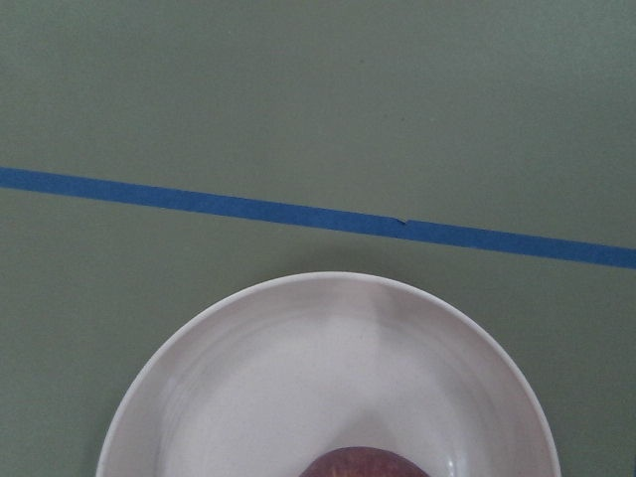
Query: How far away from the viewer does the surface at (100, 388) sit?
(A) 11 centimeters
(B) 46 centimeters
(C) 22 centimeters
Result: C
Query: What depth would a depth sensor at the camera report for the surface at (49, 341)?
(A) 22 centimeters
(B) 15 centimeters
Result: A
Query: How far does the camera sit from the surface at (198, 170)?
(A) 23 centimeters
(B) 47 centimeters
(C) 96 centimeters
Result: A
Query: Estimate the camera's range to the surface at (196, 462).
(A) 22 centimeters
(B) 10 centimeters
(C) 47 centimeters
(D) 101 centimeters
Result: A
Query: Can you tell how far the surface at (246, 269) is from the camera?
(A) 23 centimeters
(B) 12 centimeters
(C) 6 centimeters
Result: A
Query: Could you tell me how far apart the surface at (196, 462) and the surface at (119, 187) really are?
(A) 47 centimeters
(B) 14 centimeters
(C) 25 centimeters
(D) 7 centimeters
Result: B
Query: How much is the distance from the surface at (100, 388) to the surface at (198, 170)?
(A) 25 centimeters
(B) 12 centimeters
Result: B
